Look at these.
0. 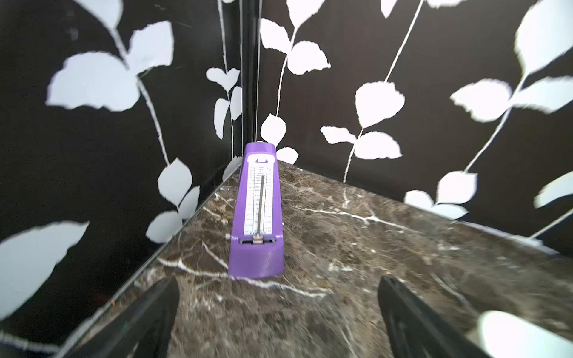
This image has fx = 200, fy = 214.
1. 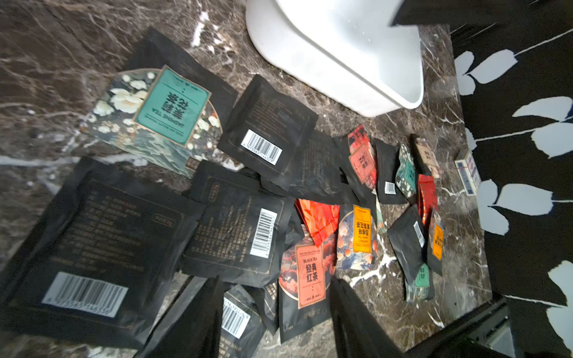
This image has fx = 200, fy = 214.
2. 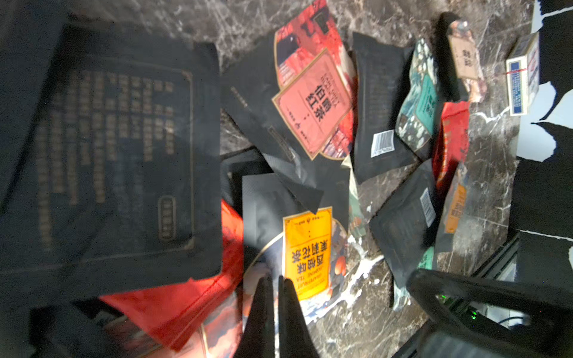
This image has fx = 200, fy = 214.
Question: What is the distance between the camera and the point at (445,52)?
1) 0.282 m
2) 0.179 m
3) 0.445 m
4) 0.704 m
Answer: 2

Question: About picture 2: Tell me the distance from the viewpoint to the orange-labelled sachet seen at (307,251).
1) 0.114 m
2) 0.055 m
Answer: 1

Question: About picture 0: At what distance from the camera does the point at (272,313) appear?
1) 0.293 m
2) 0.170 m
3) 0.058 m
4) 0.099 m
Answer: 1

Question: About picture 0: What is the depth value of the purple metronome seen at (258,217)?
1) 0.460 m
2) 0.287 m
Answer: 2

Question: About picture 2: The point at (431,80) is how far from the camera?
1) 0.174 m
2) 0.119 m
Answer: 1

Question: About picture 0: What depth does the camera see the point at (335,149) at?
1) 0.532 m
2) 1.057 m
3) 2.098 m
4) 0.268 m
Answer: 1

